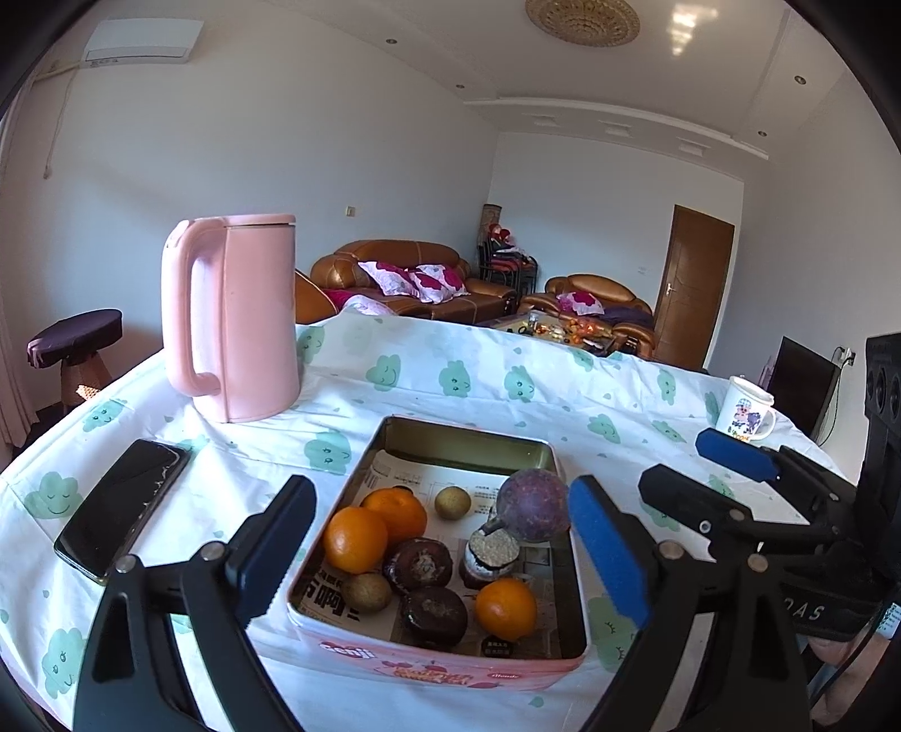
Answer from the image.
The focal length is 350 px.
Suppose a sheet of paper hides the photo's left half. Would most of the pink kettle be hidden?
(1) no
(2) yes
2

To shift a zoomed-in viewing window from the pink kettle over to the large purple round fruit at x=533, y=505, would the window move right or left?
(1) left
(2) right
2

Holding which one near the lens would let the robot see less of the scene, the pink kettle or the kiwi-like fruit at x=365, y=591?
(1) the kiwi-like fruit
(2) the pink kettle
2

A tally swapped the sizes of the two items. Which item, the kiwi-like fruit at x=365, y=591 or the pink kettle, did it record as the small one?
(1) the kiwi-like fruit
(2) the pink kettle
2

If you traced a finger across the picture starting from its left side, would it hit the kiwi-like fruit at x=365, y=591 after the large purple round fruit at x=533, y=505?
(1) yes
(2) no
2

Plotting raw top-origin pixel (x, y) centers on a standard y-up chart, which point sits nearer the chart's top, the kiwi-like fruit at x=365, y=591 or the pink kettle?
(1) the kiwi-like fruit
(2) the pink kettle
1

